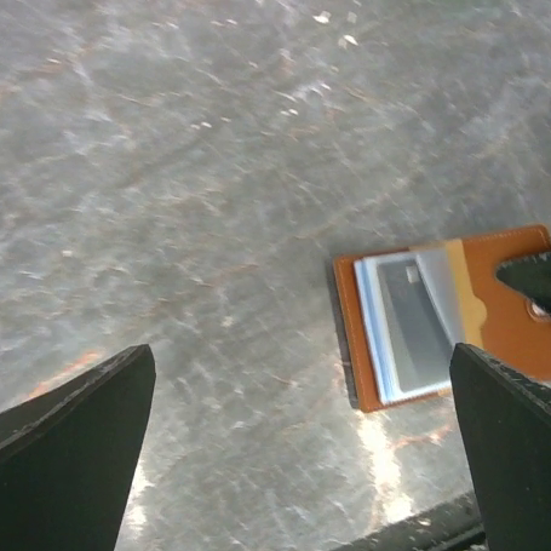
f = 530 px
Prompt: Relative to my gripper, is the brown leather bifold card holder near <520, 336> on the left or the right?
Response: right

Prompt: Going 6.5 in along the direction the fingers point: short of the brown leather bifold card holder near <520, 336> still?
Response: no

